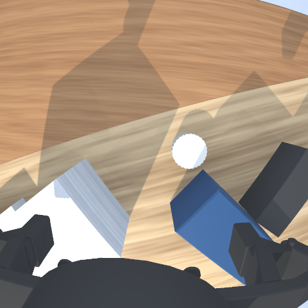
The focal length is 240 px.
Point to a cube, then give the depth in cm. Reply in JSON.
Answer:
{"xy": [76, 217], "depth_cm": 12.5}

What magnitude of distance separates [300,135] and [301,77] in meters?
0.05

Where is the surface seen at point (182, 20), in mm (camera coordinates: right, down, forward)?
(22, -102, 160)

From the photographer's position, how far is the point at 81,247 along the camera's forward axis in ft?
0.42

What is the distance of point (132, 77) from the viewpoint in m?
0.17

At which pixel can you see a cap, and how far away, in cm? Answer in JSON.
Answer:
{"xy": [189, 150], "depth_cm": 16.6}

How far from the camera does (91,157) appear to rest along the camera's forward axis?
0.18 m

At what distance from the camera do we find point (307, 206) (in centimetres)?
18.7

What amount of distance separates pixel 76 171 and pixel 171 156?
7.2cm

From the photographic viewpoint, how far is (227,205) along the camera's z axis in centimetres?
13.3

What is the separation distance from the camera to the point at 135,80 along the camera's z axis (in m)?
0.17

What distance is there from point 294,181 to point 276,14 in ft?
0.45

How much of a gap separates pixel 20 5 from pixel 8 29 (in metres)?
0.02

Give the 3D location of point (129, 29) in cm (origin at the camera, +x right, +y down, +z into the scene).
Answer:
(-1.9, -9.5, 16.2)

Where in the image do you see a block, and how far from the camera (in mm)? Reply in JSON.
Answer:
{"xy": [210, 220], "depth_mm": 134}

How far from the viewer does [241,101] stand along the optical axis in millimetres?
171

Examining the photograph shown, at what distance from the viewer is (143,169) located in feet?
0.59
